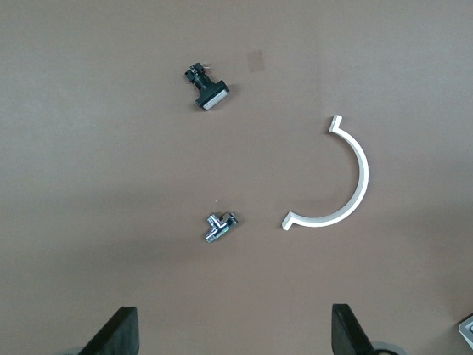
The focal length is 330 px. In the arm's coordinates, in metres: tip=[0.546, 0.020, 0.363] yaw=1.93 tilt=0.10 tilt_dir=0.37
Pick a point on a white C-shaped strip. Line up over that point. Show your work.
White C-shaped strip: pixel (312, 222)
Spot straight below the gripper: (250, 184)
Offset right in the image ≈ 0.096 m
Offset up in the image ≈ -0.062 m
Image right, in the arm's axes = (cos(yaw), sin(yaw)) = (cos(1.93), sin(1.93)) = (-0.352, 0.936)
Image up, in the arm's axes = (-sin(yaw), cos(yaw)) = (-0.936, -0.352)
Move = offset right × image right + offset up × image up = 0.096 × (-0.352, 0.936) + (-0.062) × (-0.936, -0.352) = (0.024, 0.112) m
Goal = tip + move = (0.546, 0.020) + (0.024, 0.112) = (0.570, 0.132) m
Length of the move = √(0.024² + 0.112²) = 0.115 m
Already lined up (within 0.02 m)? 0.115 ≥ 0.02, so no
